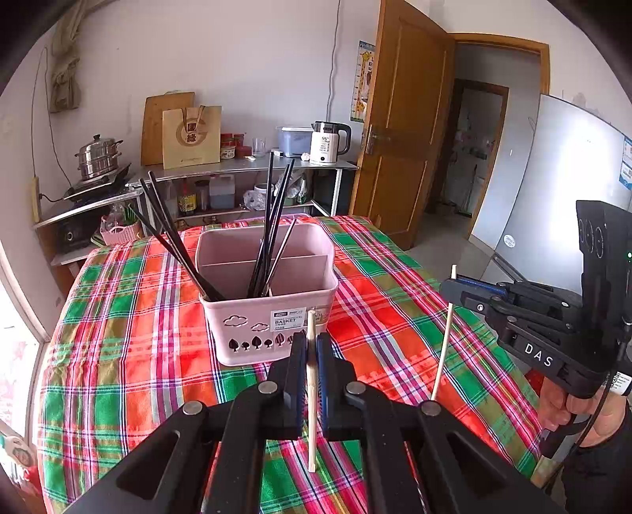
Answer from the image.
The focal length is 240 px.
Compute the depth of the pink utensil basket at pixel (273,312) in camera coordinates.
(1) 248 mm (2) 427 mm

(1)

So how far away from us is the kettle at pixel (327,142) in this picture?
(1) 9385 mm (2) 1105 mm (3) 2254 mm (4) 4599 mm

(2)

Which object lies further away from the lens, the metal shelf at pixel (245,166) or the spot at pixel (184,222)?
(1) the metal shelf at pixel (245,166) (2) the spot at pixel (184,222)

(2)

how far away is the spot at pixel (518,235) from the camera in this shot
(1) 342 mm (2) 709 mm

(2)

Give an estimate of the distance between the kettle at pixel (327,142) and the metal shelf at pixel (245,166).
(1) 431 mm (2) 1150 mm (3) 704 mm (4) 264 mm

(1)

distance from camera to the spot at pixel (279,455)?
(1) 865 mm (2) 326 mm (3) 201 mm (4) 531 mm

(3)

